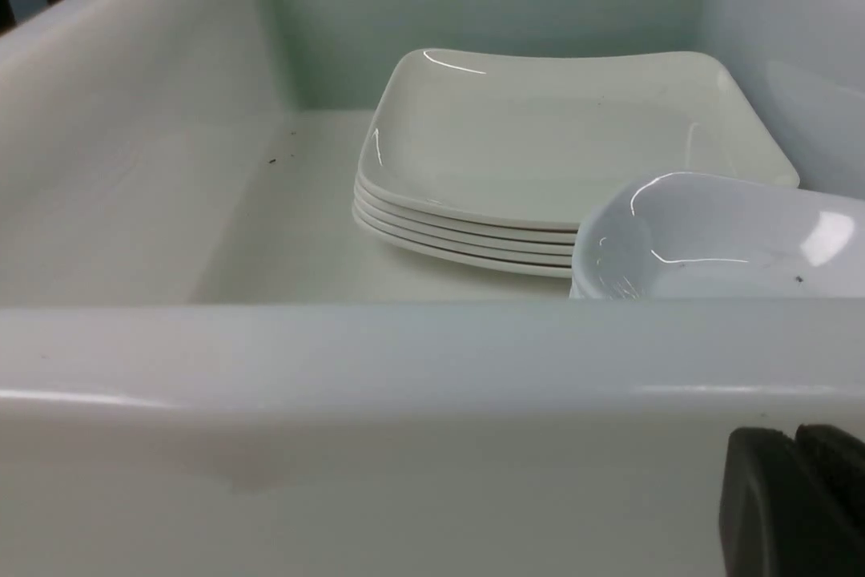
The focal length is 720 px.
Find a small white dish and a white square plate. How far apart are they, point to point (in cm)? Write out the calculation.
Small white dish: at (758, 241), depth ≈ 29.5 cm
White square plate: at (549, 136), depth ≈ 47.9 cm
Offset across the image ≈ 11.1 cm
Depth offset = 47.9 - 29.5 = 18.4 cm
Total distance = √(offset across the image² + depth offset²) = √(11.1² + 18.4²) = 21.5 cm
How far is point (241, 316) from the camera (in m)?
0.135
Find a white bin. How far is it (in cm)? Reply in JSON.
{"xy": [390, 353], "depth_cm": 12.9}
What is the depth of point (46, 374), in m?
0.124
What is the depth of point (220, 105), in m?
0.445
